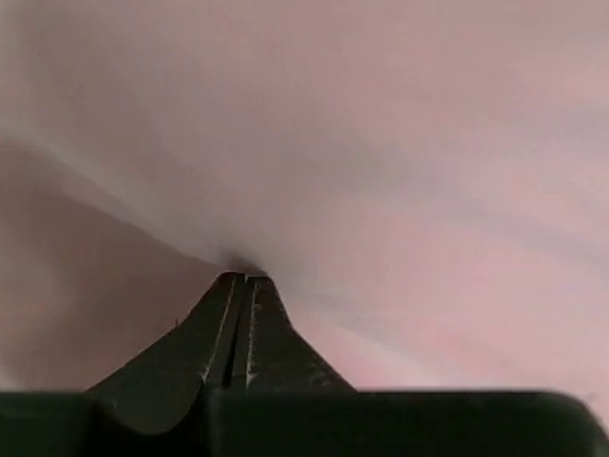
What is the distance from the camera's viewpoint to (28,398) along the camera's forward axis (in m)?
0.034

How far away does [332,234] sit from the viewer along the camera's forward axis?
167 millimetres

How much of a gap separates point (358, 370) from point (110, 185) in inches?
3.68

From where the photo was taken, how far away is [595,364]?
0.214m

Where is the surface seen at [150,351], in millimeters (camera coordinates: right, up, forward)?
(-24, -19, 96)

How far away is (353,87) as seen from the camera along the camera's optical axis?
0.146 meters

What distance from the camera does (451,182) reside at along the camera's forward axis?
0.165 m

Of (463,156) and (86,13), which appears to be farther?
(463,156)

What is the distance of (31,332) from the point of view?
0.169 meters

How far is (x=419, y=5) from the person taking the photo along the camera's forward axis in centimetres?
14.0

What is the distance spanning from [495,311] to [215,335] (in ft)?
0.376

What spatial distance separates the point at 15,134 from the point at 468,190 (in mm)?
113

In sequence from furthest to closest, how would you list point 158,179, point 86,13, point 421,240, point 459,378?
point 459,378 > point 421,240 > point 158,179 > point 86,13

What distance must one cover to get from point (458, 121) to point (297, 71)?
43mm

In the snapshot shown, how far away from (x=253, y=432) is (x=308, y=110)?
12.0cm

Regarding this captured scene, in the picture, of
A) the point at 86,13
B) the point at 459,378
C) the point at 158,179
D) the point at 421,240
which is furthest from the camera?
the point at 459,378

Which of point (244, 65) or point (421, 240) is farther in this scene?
point (421, 240)

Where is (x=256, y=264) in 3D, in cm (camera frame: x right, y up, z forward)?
(-1.3, -1.0, 17.0)

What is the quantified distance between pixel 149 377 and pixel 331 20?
0.290 feet

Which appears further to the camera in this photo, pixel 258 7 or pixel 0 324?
pixel 0 324

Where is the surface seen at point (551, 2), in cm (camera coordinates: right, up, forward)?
(5.6, 5.1, 14.5)

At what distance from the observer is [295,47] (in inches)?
5.48

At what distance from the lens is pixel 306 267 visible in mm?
172
